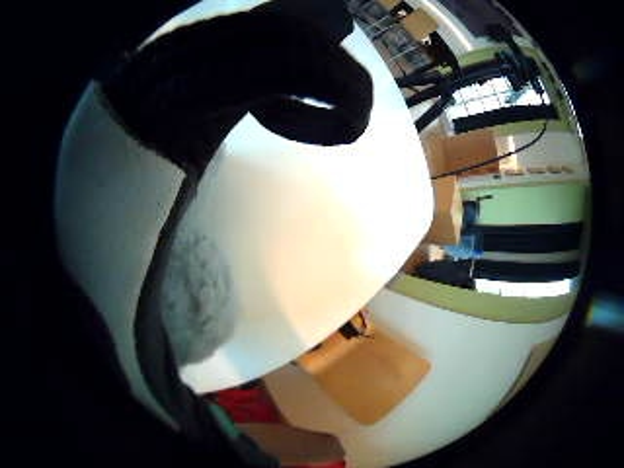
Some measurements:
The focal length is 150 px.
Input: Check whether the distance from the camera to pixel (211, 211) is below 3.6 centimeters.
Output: No.
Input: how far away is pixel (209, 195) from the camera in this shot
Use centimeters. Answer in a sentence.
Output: Relative to the camera, pixel (209, 195) sits at a depth of 8.6 centimeters.
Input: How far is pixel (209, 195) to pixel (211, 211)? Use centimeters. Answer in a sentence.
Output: The vector from pixel (209, 195) to pixel (211, 211) has a length of 1.1 centimeters.
